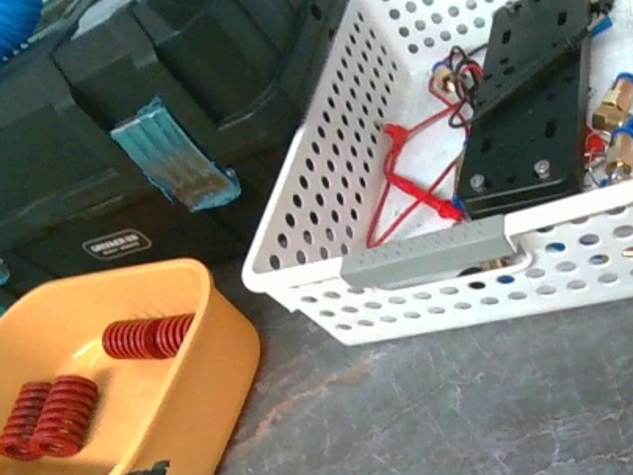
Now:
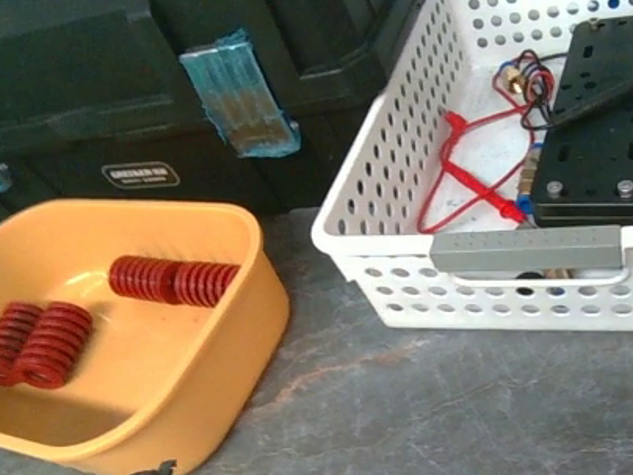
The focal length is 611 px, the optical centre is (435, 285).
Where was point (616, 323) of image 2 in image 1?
[548, 304]
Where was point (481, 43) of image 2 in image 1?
[412, 49]
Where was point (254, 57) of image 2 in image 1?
[173, 119]
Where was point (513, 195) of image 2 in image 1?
[450, 194]
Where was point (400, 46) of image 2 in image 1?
[315, 75]
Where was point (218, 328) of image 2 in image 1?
[182, 372]
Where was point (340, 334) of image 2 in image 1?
[308, 360]
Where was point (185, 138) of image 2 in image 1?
[141, 204]
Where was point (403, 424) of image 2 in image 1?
[366, 437]
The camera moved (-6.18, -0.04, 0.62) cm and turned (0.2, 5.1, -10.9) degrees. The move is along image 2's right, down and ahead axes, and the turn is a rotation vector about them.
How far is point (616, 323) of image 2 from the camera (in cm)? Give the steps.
Match in image 1: (548, 304)
Lens distortion: small
With the camera's turn undone = (548, 304) rotated by (-0.2, -5.1, 10.9) degrees = (487, 322)
Disparity in x = 487 - 616 = -129 px
Pixels from centre = 487 - 435 = 52 px
Depth = (focal length × move right - pixels from centre × move ahead) / disparity = (611 × (-6.18) - 52 × 0.62) / (-129) = (-3775.98 - 32.24) / (-129) = -3808.22 / (-129) = 29.5 cm
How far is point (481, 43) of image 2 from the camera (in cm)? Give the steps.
Match in image 1: (412, 49)
Lens distortion: small
With the camera's turn undone = (412, 49) rotated by (-0.2, -5.1, 10.9) degrees = (403, 45)
Disparity in x = 403 - 481 = -78 px
Pixels from centre = 403 - 435 = -32 px
Depth = (focal length × move right - pixels from centre × move ahead) / disparity = (611 × (-6.18) - (-32) × 0.62) / (-78) = (-3775.98 - (-19.84)) / (-78) = -3756.14 / (-78) = 48.2 cm
